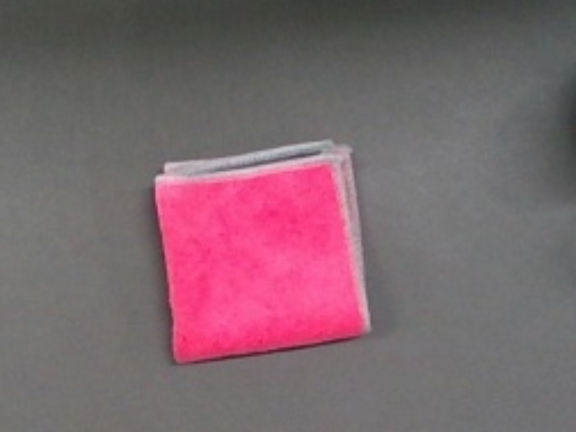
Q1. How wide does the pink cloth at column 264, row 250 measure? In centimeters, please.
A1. About 11.8 cm across.

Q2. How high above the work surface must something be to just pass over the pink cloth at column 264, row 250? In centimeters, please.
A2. It reaches 2.0 cm.

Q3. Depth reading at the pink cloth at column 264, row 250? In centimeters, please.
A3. 53.7 cm from the camera.

